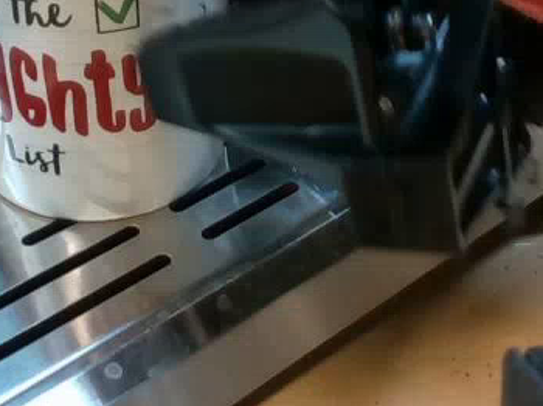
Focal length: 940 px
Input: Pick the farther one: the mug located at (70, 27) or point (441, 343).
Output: That's point (441, 343).
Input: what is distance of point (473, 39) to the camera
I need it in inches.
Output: Point (473, 39) sits about 7.5 in away.
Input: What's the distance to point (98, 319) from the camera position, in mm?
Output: Looks like 251 mm.
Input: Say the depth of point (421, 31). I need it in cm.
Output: 19.5 cm, roughly.
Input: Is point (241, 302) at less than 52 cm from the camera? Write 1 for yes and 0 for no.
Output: 1
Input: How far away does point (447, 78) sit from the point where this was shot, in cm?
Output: Its depth is about 19.3 cm.
